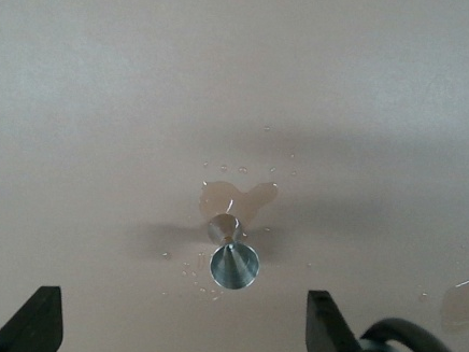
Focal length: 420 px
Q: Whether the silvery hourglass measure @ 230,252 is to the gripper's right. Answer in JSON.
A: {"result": true}
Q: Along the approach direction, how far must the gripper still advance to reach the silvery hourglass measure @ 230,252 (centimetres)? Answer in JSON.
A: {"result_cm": 24.0}
